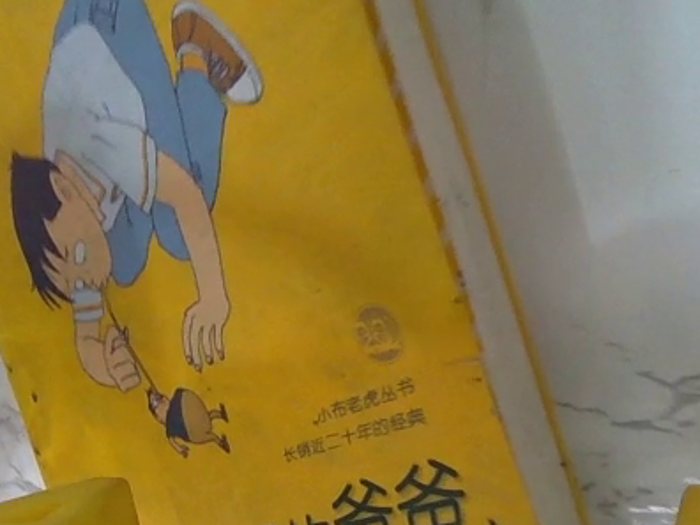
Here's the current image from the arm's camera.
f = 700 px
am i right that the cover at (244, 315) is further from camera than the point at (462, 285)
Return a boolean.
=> True
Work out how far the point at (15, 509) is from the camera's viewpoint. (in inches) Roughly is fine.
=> 3 inches.
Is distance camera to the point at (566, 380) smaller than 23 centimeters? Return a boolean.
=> True
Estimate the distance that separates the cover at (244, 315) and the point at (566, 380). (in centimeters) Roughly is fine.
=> 6 centimeters.
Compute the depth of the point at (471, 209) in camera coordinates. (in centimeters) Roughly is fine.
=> 11 centimeters.
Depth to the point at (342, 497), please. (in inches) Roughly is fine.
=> 5 inches.
